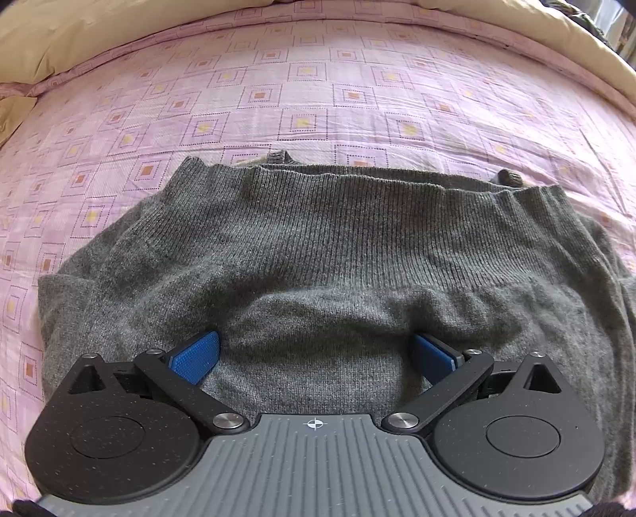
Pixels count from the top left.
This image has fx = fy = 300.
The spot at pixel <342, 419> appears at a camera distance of 0.063 m.
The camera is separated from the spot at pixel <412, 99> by 0.227 m.
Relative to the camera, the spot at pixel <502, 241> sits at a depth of 0.160 m.
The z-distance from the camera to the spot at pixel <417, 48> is 0.274 m.
